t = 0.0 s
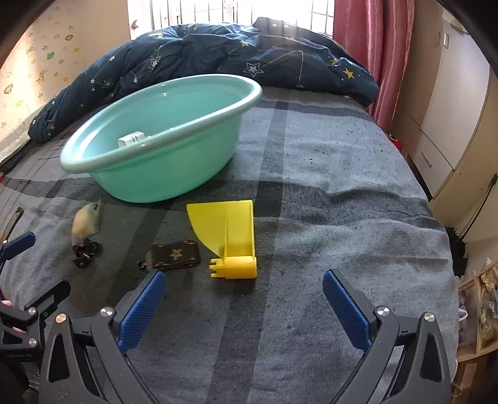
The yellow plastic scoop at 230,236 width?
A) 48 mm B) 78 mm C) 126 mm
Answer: A
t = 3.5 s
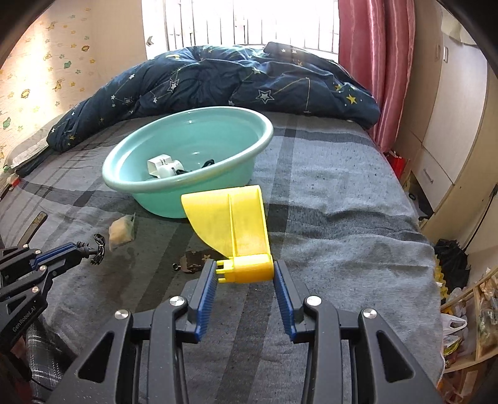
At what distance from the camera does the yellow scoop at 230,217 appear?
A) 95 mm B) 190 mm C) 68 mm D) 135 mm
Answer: D
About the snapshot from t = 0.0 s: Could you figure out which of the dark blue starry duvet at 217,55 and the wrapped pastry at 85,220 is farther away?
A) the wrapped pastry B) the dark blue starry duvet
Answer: B
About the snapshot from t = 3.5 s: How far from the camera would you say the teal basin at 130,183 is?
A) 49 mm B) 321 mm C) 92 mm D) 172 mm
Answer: D
